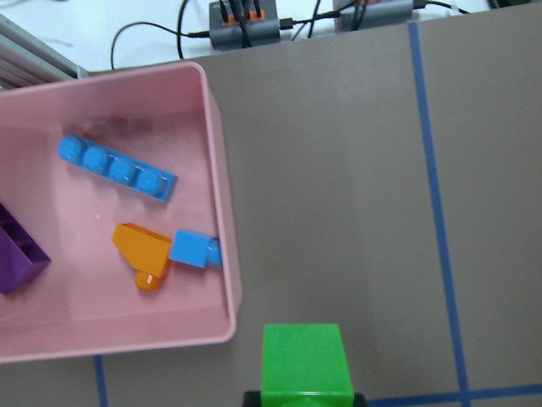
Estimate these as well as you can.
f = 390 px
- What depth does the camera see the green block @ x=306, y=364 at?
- Roughly 147 mm
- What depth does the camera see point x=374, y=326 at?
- Roughly 418 mm
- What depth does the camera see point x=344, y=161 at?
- Roughly 428 mm
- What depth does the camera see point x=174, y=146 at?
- Roughly 446 mm
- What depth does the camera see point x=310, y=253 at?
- Roughly 427 mm
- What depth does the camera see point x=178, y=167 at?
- Roughly 444 mm
